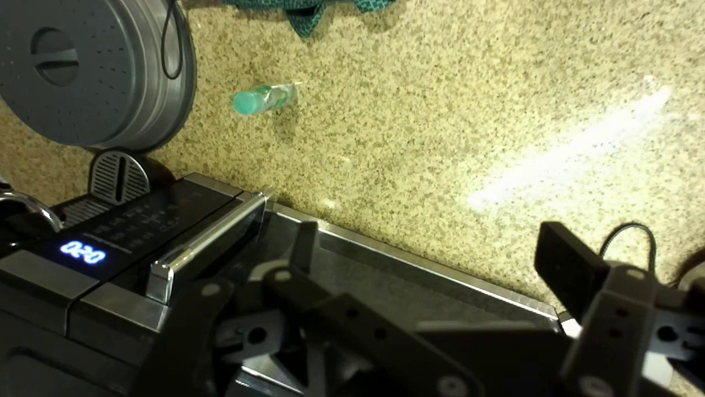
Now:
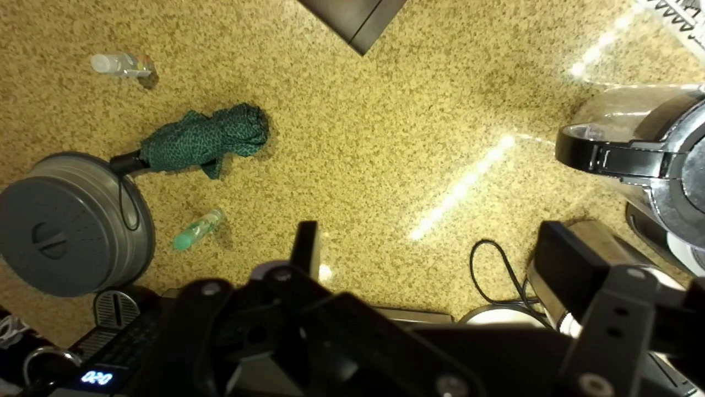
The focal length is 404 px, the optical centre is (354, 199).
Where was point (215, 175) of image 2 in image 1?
[306, 31]
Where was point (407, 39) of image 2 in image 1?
out of view
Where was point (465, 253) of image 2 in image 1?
[601, 233]
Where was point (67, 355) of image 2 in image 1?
[45, 213]
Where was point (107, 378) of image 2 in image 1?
[98, 257]
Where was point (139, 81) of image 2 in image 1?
out of view
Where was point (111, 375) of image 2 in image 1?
[104, 254]
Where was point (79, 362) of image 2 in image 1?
[59, 227]
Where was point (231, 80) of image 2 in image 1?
out of view
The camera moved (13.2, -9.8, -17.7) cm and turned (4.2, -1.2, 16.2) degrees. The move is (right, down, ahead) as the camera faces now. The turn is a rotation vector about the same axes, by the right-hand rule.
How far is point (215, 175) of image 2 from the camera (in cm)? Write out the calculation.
Same point in image 1: (306, 31)
Lens distortion: small
Without the rotation = (306, 31) rotated by (-4.2, 1.2, -16.2) degrees = (276, 83)
Parallax in y = 83 - 175 = -92 px
Pixels from centre = 83 - 199 = -116 px
Depth = (focal length × move down - pixels from centre × move ahead) / parallax = (404 × (-9.8) - (-116) × (-17.7)) / (-92) = (-3959.2 - 2053.2) / (-92) = -6012.4 / (-92) = 65.4 cm
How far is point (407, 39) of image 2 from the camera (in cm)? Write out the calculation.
Same point in image 1: out of view, so can't triangulate
Estimated depth ≈ 57.4 cm
